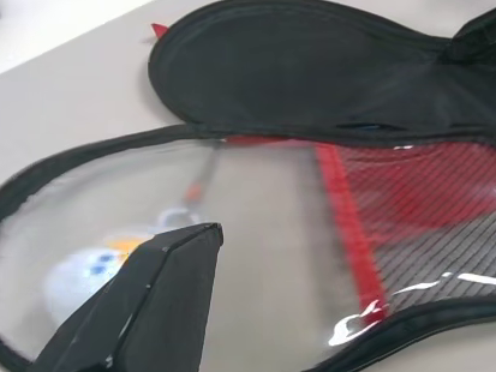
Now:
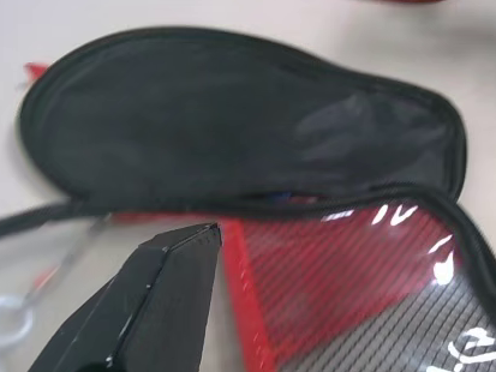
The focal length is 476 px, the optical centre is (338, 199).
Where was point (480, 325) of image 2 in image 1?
out of view
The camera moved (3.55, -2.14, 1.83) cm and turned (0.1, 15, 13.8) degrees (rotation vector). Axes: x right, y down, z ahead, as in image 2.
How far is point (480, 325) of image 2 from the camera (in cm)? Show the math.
Same point in image 1: out of view, so can't triangulate
Depth ≈ 19.5 cm
